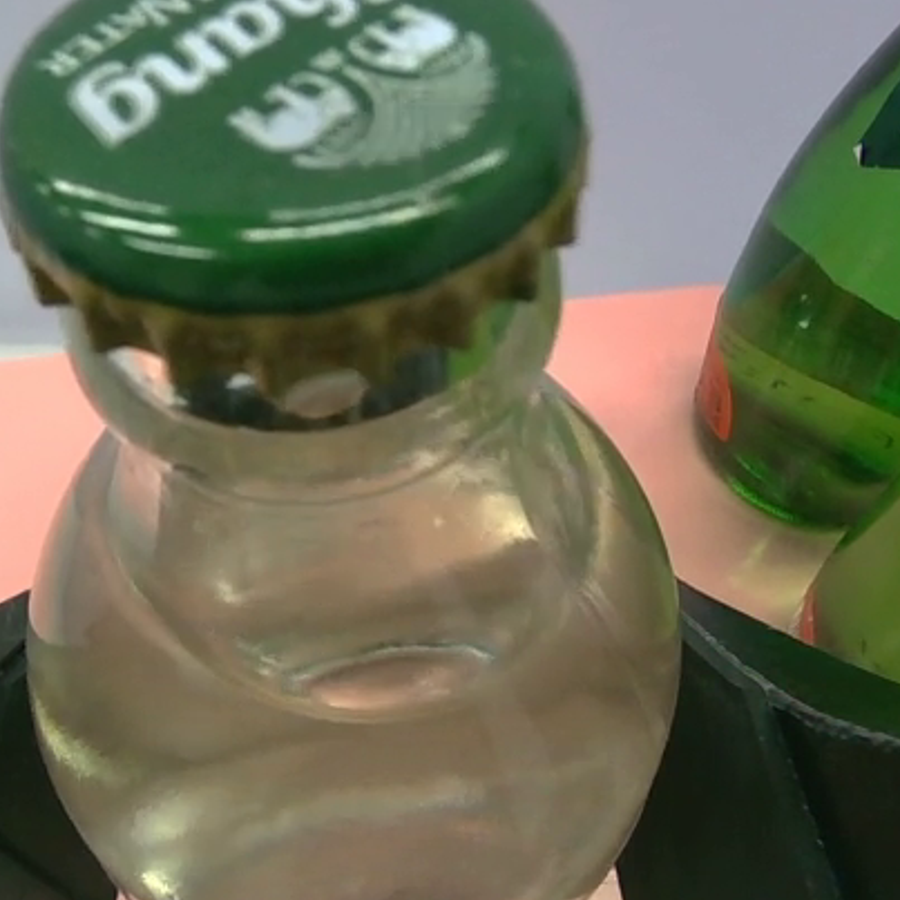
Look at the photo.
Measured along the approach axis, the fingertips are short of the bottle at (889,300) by 3.8 centimetres.
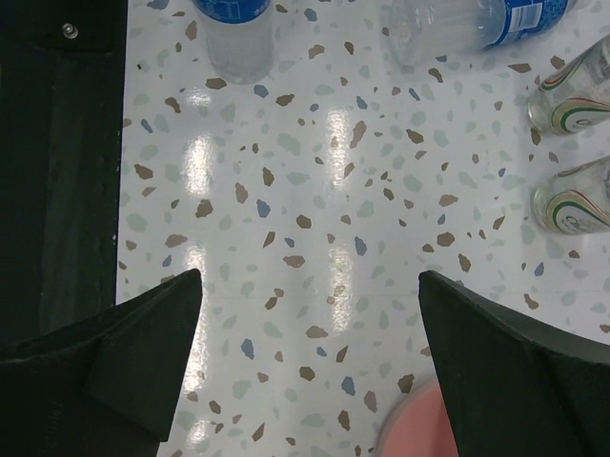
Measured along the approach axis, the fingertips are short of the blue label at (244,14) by 22.1 centimetres.
